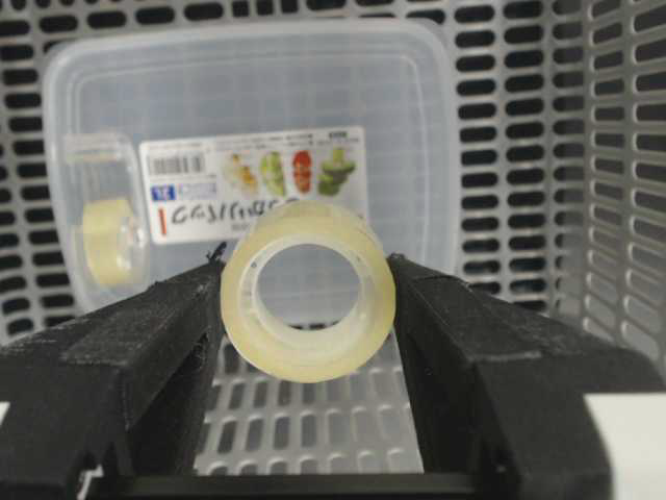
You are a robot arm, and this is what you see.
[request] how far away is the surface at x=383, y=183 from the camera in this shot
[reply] 34.3cm.
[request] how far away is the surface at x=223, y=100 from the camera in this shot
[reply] 33.3cm.
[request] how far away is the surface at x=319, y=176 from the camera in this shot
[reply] 34.1cm.
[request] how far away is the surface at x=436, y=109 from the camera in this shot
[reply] 33.5cm.
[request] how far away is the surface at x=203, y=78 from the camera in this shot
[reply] 33.1cm.
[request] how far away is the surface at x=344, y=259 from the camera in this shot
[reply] 35.1cm.
